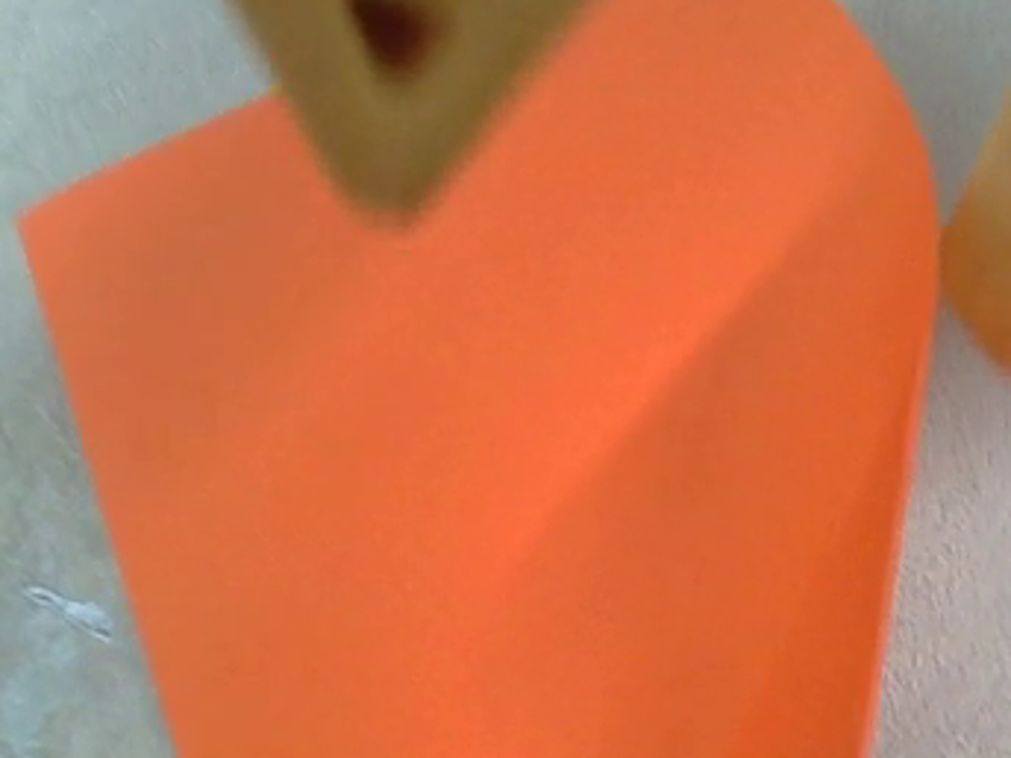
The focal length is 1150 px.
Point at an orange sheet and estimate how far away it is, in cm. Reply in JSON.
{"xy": [501, 497], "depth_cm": 12.9}
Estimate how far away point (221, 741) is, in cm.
12.0
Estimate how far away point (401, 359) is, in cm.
13.7
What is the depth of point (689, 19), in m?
0.16
